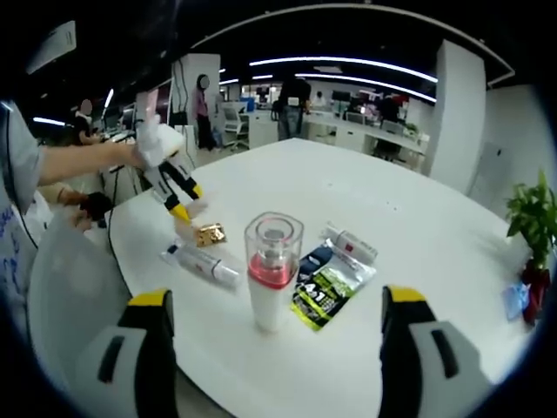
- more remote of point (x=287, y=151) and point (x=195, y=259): Point (x=287, y=151)
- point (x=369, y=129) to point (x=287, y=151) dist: 227.6cm
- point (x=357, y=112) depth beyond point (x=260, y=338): 318.8cm
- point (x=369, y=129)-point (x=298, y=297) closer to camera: Point (x=298, y=297)
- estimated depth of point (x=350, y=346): 17.6cm
